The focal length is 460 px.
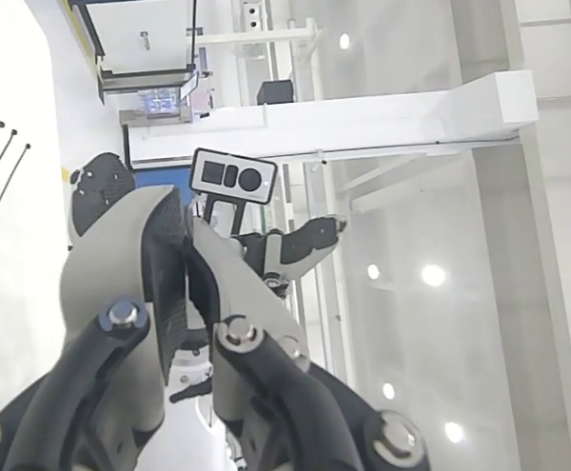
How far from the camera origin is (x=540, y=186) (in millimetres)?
3021

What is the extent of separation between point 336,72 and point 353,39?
0.446 meters

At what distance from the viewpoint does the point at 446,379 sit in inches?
165.63

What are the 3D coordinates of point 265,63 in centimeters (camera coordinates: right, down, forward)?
(-23.8, -213.1, 531.8)

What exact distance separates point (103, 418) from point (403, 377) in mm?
5028

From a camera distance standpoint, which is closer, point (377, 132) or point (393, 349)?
point (377, 132)

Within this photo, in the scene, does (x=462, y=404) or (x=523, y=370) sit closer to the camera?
(x=523, y=370)

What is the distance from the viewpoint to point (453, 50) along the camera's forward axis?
11.893ft

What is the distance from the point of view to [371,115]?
136.44 inches

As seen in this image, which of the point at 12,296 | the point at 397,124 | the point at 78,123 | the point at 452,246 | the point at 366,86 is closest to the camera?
the point at 12,296

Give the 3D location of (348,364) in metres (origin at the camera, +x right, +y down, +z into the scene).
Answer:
(0.735, 1.592, 5.710)

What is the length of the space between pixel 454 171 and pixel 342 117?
3.499 ft

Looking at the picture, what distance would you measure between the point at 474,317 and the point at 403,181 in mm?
1366

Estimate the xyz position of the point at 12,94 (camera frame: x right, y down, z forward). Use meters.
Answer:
(-0.326, -0.171, 0.455)

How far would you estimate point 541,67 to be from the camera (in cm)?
299.3

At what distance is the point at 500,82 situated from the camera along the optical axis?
2.955 meters

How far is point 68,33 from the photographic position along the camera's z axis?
2.537 m

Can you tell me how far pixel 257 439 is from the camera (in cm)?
8.8

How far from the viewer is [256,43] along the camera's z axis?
5064mm

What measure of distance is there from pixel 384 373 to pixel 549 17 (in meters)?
3.546

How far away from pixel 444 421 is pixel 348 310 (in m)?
1.673

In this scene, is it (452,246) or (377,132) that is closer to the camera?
(377,132)

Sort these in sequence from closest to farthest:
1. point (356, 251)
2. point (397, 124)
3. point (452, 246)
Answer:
point (397, 124) < point (452, 246) < point (356, 251)
